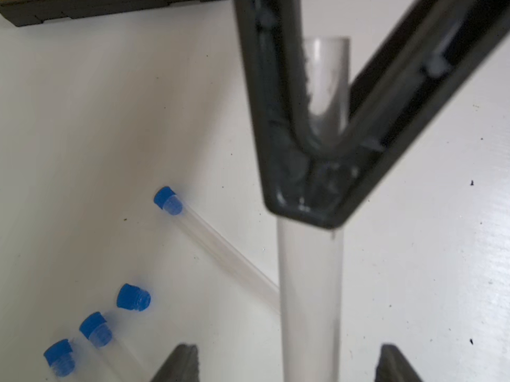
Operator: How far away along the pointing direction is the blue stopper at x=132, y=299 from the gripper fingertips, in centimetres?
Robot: 12.6 cm
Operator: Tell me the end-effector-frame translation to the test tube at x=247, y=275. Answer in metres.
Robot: 0.029 m to the left, 0.100 m down, 0.137 m forward
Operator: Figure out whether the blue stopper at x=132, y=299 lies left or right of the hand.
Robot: Left
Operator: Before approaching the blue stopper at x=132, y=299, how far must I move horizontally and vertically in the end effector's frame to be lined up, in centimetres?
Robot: 11.3 cm to the left, 11.1 cm down
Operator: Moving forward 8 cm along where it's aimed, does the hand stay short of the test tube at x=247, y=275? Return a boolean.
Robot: True
